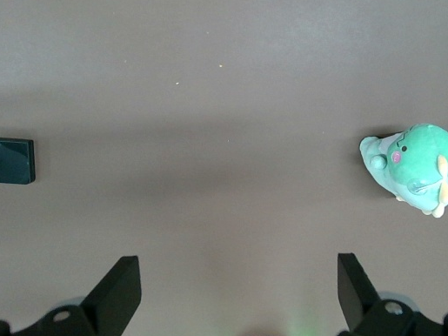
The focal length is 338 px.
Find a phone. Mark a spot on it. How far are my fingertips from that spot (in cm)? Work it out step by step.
Where the fingertips would meet: at (239, 260), depth: about 16.4 cm
Phone: at (11, 161), depth: about 61.0 cm
Forward = object depth - fingertip depth = 61.0 - 16.4 = 44.6 cm
Right of the fingertips: about -44.6 cm
Down from the fingertips: about -1.7 cm
Distance = sqrt(forward^2 + right^2 + down^2) = sqrt(44.6^2 + (-44.6)^2 + (-1.7)^2) = 63.1 cm
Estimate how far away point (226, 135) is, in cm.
61.8
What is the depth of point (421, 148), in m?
0.453
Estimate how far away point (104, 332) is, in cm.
11.9
